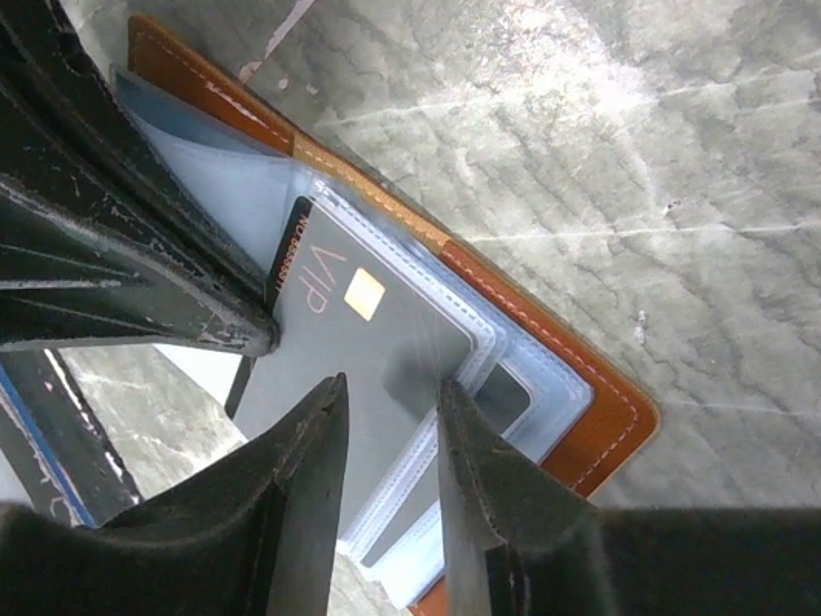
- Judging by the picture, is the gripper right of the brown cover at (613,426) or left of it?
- left
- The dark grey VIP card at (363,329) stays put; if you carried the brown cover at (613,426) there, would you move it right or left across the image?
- left
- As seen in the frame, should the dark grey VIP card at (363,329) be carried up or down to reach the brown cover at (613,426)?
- down
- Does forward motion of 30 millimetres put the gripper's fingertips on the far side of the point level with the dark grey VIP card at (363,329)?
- yes
